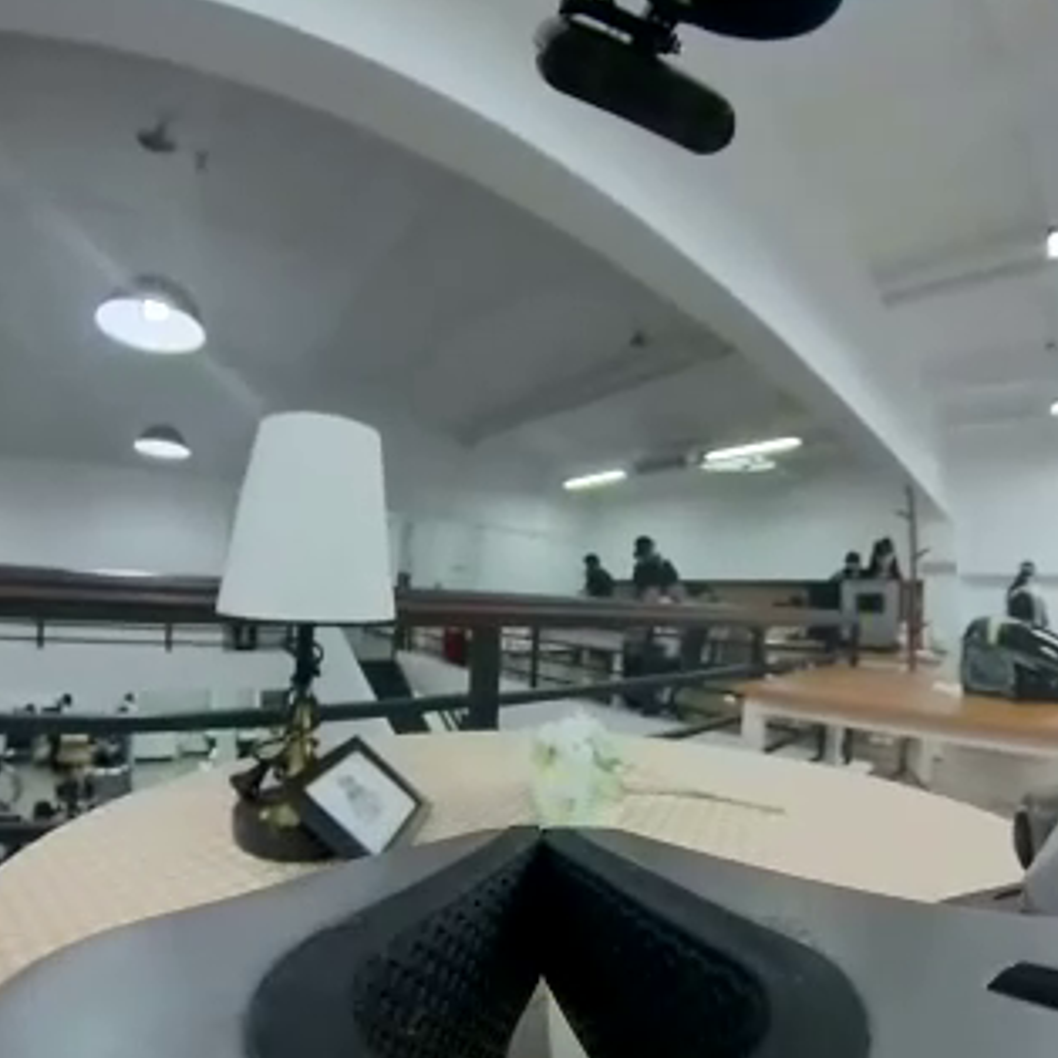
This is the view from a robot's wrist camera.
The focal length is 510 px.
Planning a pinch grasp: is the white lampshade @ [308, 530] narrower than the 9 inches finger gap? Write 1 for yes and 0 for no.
1
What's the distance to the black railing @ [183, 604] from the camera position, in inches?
27.2 inches
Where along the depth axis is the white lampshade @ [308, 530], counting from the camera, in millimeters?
375 millimeters
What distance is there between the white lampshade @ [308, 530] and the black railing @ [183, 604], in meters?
0.480 meters
